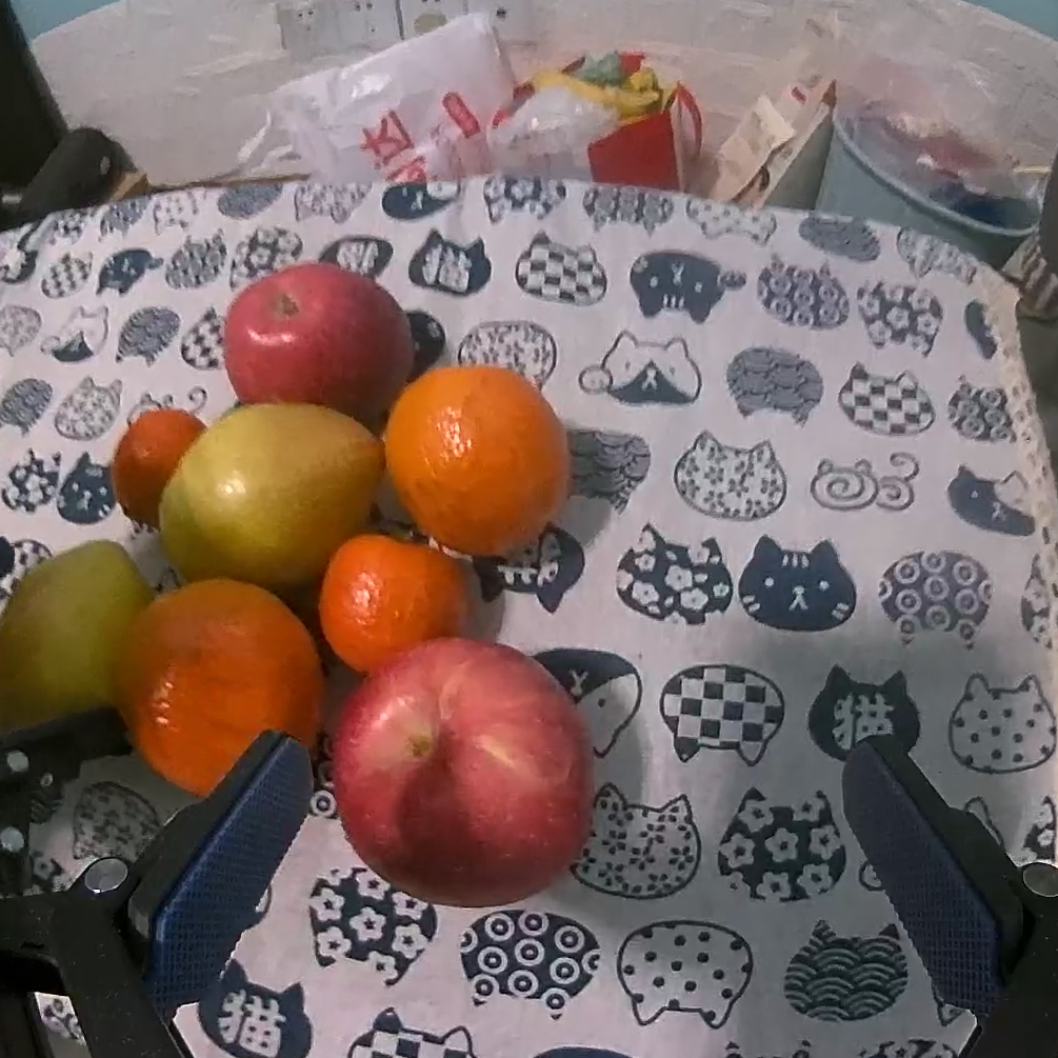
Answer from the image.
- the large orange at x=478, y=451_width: 57 millimetres.
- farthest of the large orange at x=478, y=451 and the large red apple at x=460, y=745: The large orange.
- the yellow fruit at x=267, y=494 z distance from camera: 181 millimetres.
